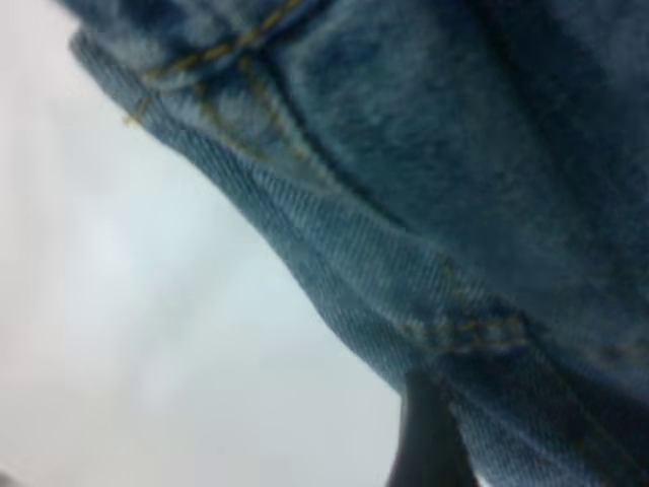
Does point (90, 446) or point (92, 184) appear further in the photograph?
point (90, 446)

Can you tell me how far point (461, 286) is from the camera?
13.3 centimetres

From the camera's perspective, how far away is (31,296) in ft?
0.615

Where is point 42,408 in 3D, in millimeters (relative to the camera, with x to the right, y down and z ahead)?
(-96, 55, 215)

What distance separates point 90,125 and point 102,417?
0.103 meters

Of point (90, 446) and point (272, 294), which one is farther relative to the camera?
point (90, 446)

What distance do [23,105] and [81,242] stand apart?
0.039 meters

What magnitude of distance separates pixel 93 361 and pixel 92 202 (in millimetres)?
57

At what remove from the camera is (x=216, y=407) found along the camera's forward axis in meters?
0.181

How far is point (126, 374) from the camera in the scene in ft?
0.620

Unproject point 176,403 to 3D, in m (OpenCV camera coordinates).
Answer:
(-0.043, 0.046, 0.187)

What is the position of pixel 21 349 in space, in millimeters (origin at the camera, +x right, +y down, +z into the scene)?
(-96, 33, 202)

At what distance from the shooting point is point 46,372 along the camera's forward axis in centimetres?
20.3

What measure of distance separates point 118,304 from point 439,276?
93 millimetres

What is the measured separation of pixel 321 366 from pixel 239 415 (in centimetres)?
3.5

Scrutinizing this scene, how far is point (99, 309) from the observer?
0.179 m

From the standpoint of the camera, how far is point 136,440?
0.671 feet

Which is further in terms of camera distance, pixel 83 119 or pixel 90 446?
pixel 90 446

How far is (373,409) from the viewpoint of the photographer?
16.1 centimetres

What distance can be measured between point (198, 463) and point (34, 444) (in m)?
0.073

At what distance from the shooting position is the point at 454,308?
134mm
